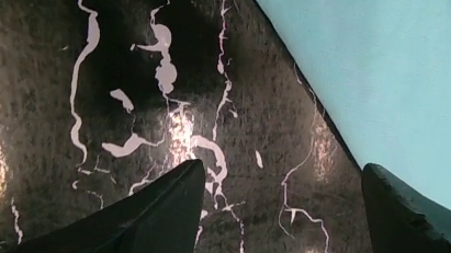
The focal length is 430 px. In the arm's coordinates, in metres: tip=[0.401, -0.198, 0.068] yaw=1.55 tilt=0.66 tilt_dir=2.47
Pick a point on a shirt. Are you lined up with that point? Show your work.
Shirt: at (428, 4)
Where the gripper would land, going straight down: (233, 121)
Gap right in the image ≈ 0.090 m
Gap up in the image ≈ 0.051 m
Image right, in the arm's axes = (cos(yaw), sin(yaw)) = (cos(1.55), sin(1.55)) = (0.021, 1.000)
Image up, in the arm's axes = (-sin(yaw), cos(yaw)) = (-1.000, 0.021)
Move = gap right × image right + gap up × image up = 0.090 × (0.021, 1.000) + 0.051 × (-1.000, 0.021) = (-0.049, 0.091) m
Goal = tip + move = (0.401, -0.198) + (-0.049, 0.091) = (0.352, -0.107) m
Length of the move = √((-0.049)² + 0.091²) = 0.103 m
Lined up (within 0.02 m)? 0.103 ≥ 0.02, so no
